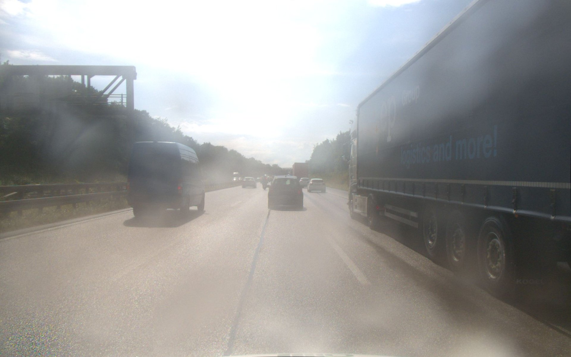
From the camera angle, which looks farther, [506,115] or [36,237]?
[36,237]

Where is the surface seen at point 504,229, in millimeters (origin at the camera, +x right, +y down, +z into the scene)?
(2745, 661, 6153)

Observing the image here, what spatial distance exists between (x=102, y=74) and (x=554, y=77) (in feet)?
94.1

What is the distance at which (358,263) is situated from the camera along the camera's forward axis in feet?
29.0

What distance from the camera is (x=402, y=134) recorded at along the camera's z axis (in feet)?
36.4

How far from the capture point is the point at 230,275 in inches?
305

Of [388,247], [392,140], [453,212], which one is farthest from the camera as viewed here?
[392,140]

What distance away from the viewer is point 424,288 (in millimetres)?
6839

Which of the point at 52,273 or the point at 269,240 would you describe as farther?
the point at 269,240

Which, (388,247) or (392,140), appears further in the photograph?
(392,140)

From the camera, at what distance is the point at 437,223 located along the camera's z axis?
28.9 feet

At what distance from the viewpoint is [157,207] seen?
15.9 metres

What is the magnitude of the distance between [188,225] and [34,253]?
6.16 m

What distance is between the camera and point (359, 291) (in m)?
6.66

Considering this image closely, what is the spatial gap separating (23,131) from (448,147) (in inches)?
2640

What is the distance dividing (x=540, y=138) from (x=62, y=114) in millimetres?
29461

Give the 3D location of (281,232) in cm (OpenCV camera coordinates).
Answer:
(-24, 152, 1351)

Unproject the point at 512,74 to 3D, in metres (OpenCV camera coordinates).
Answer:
(2.73, -1.18, 5.90)

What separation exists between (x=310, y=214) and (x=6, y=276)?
553 inches

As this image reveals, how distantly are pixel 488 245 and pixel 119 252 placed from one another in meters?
6.92

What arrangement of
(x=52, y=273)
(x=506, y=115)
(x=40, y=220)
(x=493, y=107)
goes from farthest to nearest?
(x=40, y=220)
(x=52, y=273)
(x=493, y=107)
(x=506, y=115)

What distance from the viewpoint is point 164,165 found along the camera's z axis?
1603 centimetres

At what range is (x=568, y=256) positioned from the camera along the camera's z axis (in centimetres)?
530
